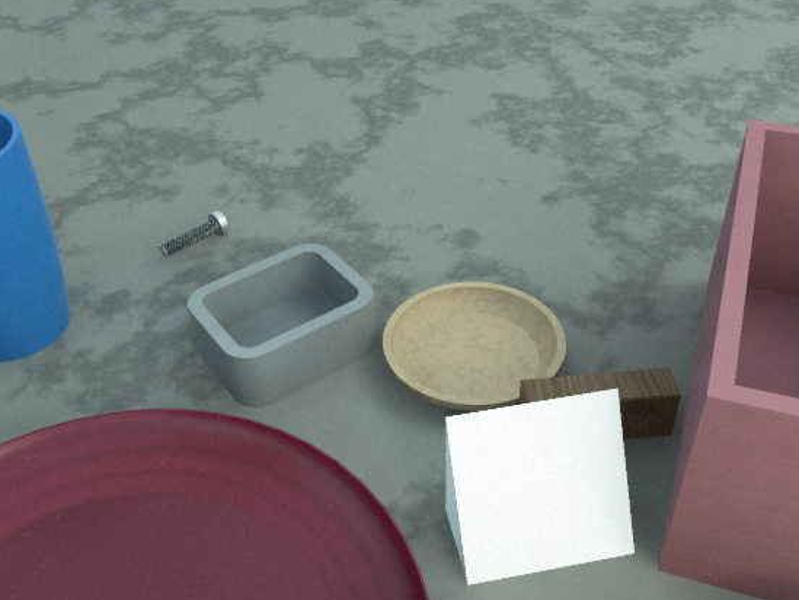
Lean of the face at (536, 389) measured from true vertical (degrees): 90
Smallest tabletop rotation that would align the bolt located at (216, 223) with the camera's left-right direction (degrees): 43
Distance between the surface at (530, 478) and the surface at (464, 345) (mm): 115
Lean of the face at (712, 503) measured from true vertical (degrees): 0
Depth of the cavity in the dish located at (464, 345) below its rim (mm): 11
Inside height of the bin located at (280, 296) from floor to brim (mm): 26
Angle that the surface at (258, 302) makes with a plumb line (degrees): 1
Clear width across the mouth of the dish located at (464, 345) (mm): 82
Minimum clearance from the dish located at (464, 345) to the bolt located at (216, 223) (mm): 133
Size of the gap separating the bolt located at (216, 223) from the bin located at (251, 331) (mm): 71
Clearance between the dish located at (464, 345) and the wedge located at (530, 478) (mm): 42
